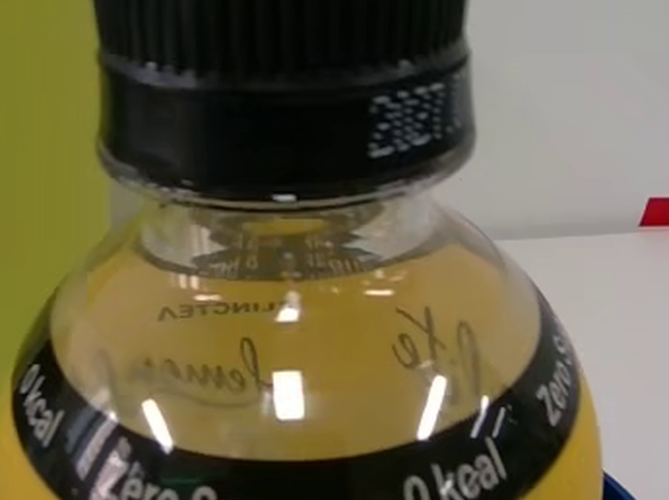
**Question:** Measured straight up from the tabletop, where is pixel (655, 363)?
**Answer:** 0.0 cm

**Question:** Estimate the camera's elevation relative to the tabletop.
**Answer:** 20.9 cm

